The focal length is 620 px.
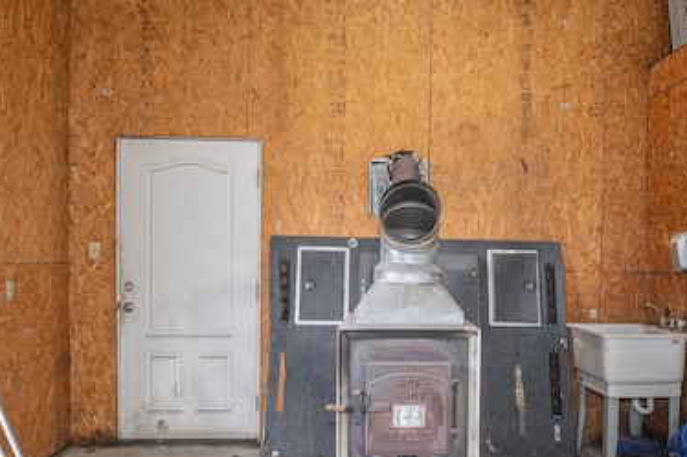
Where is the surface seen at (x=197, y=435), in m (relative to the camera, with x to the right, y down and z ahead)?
(-0.99, 1.43, 4.26)

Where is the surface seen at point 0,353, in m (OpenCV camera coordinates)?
(-1.84, 0.69, 3.52)

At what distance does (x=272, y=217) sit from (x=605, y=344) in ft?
7.53

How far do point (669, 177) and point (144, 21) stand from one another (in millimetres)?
3616

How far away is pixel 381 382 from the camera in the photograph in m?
2.46

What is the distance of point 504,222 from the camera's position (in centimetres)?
427

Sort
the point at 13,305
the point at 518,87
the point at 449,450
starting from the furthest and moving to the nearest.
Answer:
the point at 518,87, the point at 13,305, the point at 449,450

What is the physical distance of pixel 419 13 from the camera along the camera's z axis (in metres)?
4.36

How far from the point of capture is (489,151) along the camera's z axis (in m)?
4.29

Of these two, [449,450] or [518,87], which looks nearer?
[449,450]

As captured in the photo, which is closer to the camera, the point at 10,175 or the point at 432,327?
the point at 432,327

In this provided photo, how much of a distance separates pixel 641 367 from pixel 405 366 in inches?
67.9

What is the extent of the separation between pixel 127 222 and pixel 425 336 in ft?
8.59

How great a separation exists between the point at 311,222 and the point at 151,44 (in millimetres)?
1569

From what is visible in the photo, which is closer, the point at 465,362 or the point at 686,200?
the point at 465,362

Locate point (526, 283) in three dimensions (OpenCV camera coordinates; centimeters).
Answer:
(125, 38, 411)

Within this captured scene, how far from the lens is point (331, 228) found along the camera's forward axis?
4.29m

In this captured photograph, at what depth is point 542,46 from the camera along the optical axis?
4.33m

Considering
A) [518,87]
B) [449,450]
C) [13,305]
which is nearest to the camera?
[449,450]

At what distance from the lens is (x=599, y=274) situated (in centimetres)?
421

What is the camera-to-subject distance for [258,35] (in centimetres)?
438

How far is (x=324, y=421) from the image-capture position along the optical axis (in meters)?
3.89

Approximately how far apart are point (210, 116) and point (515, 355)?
102 inches
